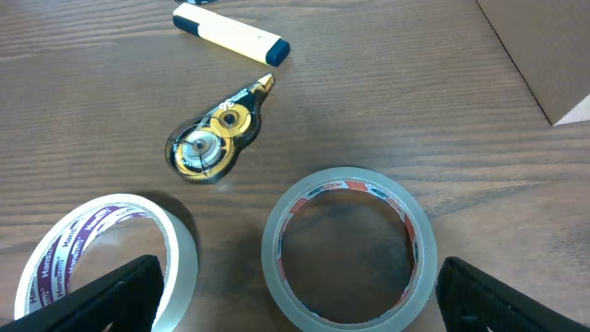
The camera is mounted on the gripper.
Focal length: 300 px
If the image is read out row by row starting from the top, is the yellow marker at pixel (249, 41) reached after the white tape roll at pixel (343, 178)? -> no
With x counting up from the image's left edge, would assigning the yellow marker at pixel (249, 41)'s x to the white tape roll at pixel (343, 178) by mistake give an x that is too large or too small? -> too small
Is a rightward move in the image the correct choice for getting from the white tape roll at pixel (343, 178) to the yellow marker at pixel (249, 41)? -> no
